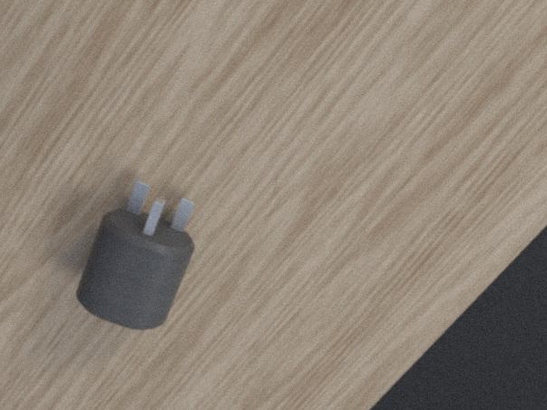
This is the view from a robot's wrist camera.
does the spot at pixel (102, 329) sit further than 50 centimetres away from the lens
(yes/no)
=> no
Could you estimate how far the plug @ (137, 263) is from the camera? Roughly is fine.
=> 26 centimetres
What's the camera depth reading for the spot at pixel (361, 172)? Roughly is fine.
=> 29 centimetres
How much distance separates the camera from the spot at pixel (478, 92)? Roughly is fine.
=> 28 centimetres
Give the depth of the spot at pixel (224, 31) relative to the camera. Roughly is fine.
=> 27 centimetres
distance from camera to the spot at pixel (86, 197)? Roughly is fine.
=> 29 centimetres
